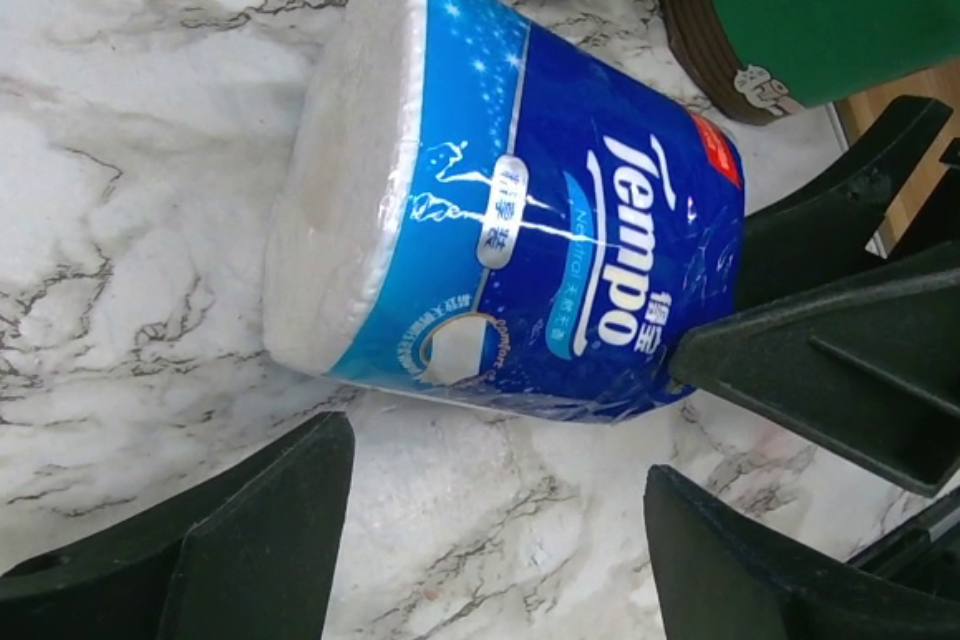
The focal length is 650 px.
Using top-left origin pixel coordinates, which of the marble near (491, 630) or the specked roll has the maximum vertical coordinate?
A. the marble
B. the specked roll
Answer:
A.
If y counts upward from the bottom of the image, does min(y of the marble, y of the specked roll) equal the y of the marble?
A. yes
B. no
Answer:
A.
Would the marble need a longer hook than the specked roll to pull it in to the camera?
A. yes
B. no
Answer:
A.
